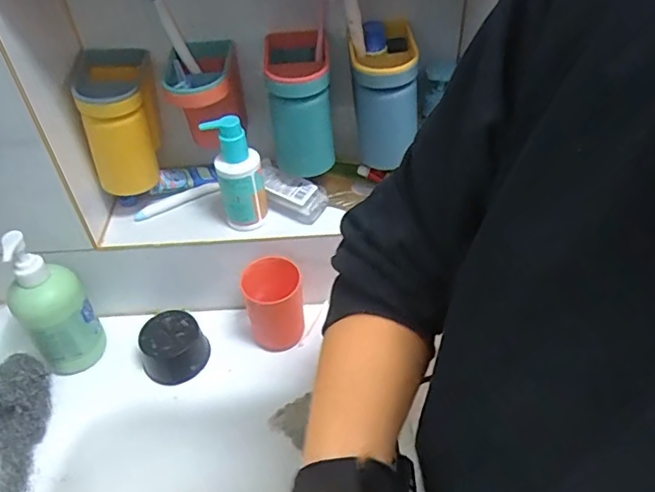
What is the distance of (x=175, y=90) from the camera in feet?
1.686

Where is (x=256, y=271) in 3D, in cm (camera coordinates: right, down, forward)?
(-8.0, 2.8, 58.8)

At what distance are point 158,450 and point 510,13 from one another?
22.41 inches

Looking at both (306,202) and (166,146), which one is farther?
(166,146)

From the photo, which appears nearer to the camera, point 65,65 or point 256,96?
point 65,65

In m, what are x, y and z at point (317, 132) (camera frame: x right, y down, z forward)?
(-0.010, -0.121, 0.562)

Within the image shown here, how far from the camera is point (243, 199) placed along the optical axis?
57.2 centimetres

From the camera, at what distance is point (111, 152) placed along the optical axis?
21.55 inches

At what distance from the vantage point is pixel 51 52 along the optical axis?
0.558 meters

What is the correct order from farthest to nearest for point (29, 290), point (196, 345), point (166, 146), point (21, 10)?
point (166, 146) > point (196, 345) > point (29, 290) > point (21, 10)

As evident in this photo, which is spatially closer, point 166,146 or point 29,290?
point 29,290

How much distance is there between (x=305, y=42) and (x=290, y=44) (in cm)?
1.7

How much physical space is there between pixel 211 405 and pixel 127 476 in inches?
4.85

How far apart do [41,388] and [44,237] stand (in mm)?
158

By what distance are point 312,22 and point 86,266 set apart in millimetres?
406

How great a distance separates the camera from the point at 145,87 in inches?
21.43

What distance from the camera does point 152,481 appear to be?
0.605m

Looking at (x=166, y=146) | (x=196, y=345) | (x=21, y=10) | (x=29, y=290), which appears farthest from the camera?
(x=166, y=146)

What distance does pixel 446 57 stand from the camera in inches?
23.67

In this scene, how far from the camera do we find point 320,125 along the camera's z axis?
1.835 feet

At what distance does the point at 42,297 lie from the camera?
0.540 metres

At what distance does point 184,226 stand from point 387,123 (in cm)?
25.9

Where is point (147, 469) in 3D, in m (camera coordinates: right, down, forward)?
(-0.207, 0.258, 0.603)
